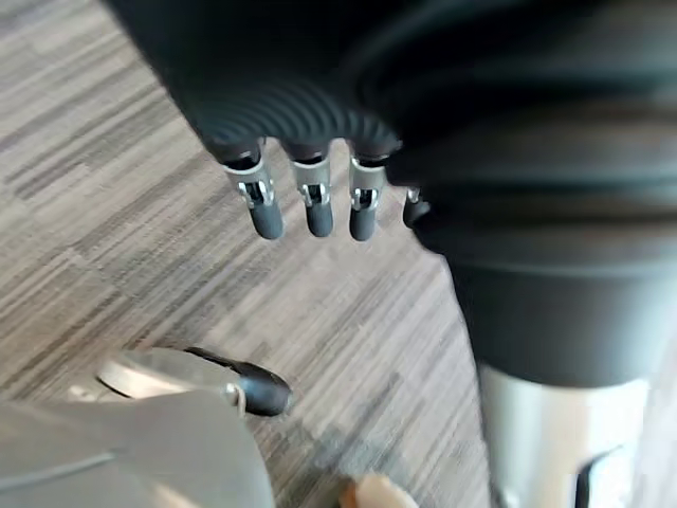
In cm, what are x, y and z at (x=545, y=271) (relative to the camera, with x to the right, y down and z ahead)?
(3.7, 0.1, 6.1)

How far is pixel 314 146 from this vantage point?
0.129 meters

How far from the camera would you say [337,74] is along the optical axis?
0.064m

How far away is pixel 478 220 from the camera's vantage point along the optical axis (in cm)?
6.4

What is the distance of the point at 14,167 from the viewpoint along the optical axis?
489mm

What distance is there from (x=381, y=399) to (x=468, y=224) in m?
0.595

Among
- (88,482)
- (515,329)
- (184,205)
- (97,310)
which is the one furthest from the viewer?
(184,205)

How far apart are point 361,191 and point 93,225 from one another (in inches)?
21.33

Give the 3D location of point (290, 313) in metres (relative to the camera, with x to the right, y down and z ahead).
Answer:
(-0.105, 0.092, 0.586)

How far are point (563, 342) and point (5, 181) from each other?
0.714 m

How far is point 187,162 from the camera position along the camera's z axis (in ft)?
1.919

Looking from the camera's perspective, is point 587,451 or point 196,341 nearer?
point 587,451

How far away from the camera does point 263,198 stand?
14.6cm

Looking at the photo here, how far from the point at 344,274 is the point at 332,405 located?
0.242 m

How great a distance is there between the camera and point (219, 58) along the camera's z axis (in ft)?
0.220

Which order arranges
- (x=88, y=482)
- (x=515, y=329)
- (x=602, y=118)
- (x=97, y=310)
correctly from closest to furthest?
(x=602, y=118) → (x=515, y=329) → (x=88, y=482) → (x=97, y=310)

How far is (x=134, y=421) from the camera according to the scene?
265 millimetres

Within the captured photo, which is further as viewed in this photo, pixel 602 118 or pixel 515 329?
pixel 515 329

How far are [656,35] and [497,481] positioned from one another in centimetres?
9.9

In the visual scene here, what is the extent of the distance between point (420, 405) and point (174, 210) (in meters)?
0.577

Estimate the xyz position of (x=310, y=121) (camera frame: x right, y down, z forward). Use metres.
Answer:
(-0.009, -0.035, 0.078)

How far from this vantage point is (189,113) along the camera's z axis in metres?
0.084

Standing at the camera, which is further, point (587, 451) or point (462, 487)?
point (462, 487)
